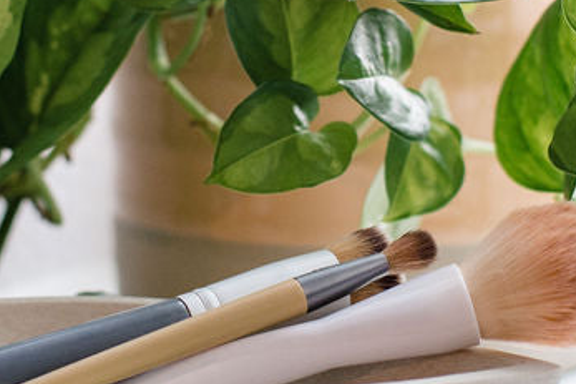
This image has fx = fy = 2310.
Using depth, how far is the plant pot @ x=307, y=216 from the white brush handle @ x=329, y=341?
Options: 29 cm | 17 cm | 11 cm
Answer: 17 cm
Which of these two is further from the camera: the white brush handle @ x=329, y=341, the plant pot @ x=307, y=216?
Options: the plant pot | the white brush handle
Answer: the plant pot
